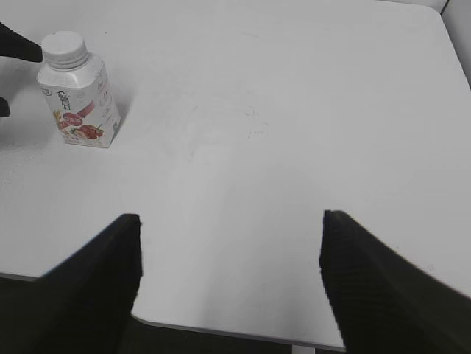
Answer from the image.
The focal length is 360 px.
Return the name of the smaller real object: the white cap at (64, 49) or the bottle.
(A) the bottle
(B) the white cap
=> (B)
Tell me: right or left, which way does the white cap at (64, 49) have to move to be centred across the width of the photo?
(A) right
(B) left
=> (A)
